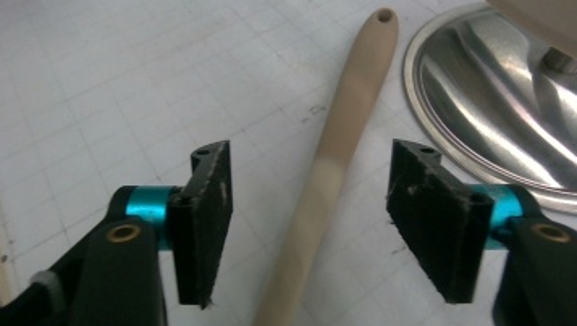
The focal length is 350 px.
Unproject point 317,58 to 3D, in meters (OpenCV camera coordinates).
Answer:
(0.017, -0.062, 0.209)

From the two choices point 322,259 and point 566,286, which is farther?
point 322,259

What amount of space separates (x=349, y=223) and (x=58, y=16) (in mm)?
244

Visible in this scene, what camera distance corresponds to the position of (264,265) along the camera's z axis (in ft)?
0.485

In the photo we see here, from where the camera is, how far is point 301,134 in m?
0.181

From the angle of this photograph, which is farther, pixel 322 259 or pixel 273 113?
pixel 273 113

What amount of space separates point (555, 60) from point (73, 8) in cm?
30.3

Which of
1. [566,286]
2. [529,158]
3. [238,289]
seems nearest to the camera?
[566,286]

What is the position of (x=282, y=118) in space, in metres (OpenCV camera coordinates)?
(-0.004, -0.024, 0.187)

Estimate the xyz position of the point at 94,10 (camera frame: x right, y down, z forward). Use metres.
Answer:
(-0.138, -0.109, 0.240)

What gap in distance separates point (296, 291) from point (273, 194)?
4.7 centimetres

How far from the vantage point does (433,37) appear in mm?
209

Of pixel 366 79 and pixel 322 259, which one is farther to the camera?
pixel 366 79

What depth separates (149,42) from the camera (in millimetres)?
221

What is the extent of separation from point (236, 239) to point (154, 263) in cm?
9.5

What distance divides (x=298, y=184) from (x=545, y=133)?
0.121 m

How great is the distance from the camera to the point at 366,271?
0.146 metres

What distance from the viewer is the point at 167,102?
194 mm

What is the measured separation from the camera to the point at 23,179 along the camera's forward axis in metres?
0.171

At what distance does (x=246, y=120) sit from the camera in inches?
7.36

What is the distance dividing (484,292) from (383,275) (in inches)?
1.52

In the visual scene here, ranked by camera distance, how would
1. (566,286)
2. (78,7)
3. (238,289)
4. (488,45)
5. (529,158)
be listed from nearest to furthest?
(566,286), (238,289), (529,158), (488,45), (78,7)

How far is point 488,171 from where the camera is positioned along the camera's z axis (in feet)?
0.546
